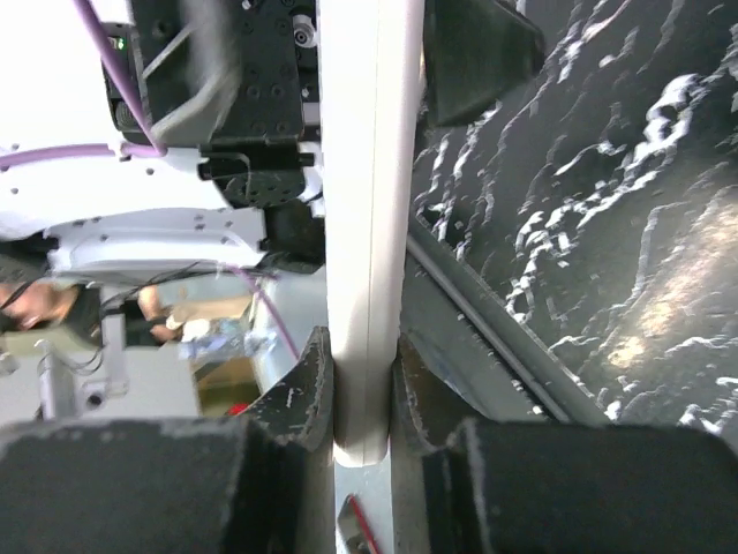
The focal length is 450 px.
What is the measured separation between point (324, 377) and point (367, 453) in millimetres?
36

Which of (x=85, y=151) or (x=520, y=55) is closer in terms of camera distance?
(x=520, y=55)

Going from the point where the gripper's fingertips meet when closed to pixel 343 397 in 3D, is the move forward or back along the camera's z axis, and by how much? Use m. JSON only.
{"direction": "back", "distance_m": 0.034}

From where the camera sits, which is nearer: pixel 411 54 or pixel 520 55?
pixel 411 54

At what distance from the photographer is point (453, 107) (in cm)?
18.3

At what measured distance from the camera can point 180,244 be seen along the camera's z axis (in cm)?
44.5

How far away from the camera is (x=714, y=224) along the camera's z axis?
253mm

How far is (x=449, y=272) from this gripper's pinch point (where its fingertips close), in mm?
320

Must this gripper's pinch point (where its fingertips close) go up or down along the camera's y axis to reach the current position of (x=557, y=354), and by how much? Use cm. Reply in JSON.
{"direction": "down", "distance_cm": 3.7}

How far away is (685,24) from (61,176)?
1.344 ft

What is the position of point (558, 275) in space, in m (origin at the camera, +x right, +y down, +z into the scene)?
(0.141, -0.005, 0.343)

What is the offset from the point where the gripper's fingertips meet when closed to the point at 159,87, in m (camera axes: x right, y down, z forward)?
(-0.076, -0.090, 0.013)

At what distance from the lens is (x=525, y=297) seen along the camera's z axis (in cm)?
37.2

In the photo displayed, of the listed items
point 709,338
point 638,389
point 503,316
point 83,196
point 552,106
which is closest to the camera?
point 709,338

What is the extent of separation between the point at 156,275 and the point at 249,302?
317 millimetres

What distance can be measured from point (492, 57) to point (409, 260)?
0.36 meters

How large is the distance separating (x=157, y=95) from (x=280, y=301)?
0.75 meters

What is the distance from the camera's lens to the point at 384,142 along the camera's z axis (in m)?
0.08

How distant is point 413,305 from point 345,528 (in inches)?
15.66

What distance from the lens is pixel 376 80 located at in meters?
0.08

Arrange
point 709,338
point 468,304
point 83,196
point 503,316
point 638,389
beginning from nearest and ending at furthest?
point 709,338
point 638,389
point 83,196
point 503,316
point 468,304

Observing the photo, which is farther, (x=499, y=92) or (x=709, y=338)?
(x=709, y=338)

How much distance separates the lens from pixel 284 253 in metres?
0.49

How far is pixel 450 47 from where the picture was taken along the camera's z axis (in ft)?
0.58

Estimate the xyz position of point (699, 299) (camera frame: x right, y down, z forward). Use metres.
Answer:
(0.190, 0.010, 0.260)

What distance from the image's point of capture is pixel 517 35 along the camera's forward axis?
143 millimetres

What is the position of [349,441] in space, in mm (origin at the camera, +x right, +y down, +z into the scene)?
(-6, 43, 122)
